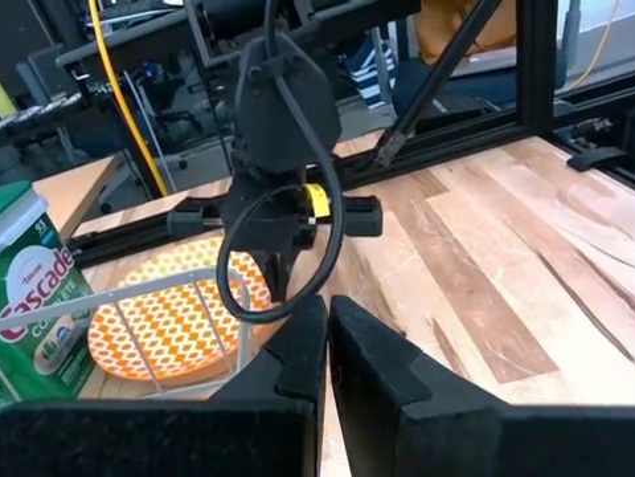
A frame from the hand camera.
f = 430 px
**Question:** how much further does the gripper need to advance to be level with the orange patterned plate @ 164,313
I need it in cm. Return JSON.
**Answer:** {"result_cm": 28.8}

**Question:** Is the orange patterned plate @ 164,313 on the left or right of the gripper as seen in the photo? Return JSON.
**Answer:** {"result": "left"}

